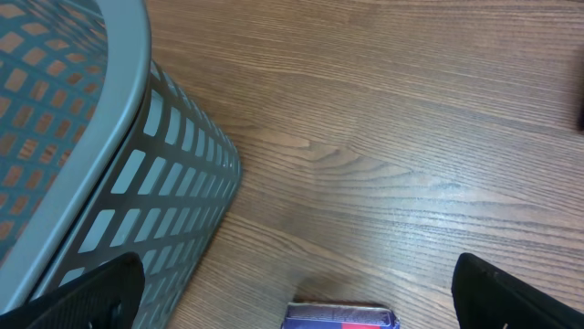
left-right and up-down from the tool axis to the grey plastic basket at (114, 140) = left by 74 millimeters / up by 28 millimeters
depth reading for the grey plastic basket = 123 millimeters
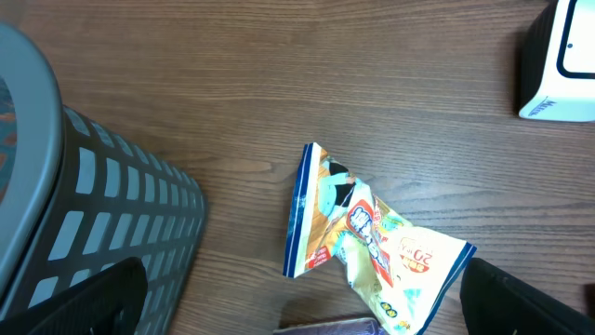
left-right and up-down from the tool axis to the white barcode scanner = right by 259 millimeters / up by 47 millimeters
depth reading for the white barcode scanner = 297 millimeters
